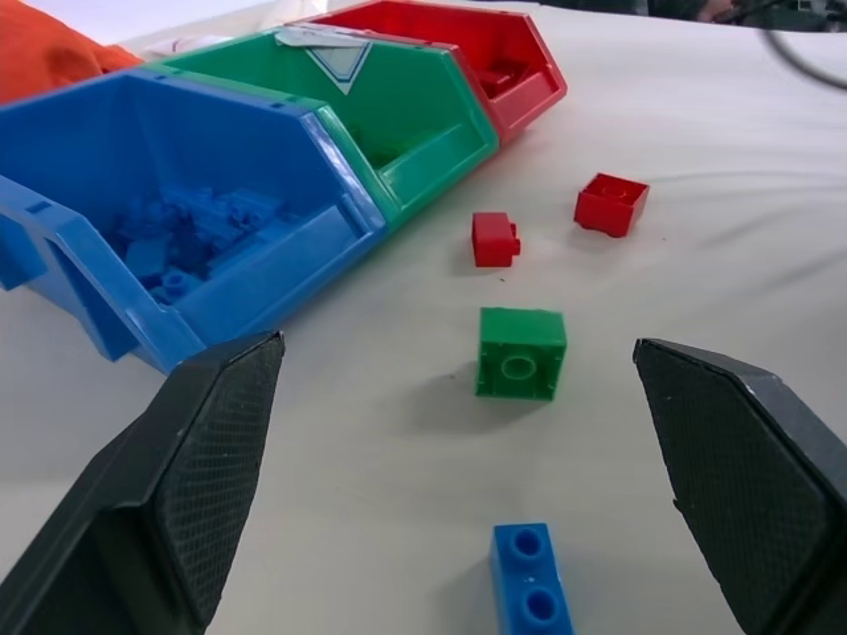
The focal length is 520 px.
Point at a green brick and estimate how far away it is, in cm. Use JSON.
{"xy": [522, 340], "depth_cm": 19.3}
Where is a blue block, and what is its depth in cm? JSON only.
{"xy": [524, 572], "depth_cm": 14.1}
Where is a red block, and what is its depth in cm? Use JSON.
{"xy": [610, 204], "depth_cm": 28.6}
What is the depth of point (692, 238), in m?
0.290
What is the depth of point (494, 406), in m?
0.207
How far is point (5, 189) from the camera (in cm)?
18.6
